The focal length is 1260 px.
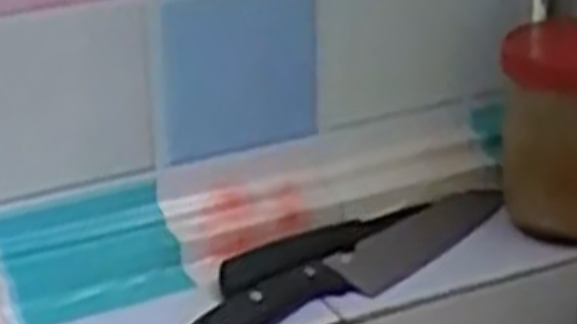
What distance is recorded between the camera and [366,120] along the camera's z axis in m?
0.721

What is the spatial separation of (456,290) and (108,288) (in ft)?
0.592

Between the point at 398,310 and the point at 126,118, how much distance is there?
16.9 cm

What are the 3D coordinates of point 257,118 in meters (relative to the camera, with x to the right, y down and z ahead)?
(-0.017, -0.024, 0.689)

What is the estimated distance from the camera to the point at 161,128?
2.160 ft

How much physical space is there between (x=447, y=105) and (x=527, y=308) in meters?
0.135

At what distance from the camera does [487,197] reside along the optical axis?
0.736 meters

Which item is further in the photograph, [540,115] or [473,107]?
[473,107]

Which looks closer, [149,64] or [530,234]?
[149,64]

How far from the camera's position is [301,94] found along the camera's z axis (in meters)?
0.694

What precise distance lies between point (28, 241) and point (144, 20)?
12.7 centimetres

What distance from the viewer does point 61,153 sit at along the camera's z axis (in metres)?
0.634

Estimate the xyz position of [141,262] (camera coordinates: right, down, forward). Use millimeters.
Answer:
(-78, 53, 660)

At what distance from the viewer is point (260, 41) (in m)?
0.671

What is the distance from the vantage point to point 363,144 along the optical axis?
719 mm

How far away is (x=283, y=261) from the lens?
2.135 feet

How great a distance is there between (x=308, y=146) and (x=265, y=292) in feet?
0.378

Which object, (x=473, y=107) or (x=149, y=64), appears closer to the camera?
(x=149, y=64)

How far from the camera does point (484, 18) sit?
0.739 m

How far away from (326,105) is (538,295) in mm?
153

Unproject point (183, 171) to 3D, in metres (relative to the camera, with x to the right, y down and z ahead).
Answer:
(-0.057, 0.005, 0.678)
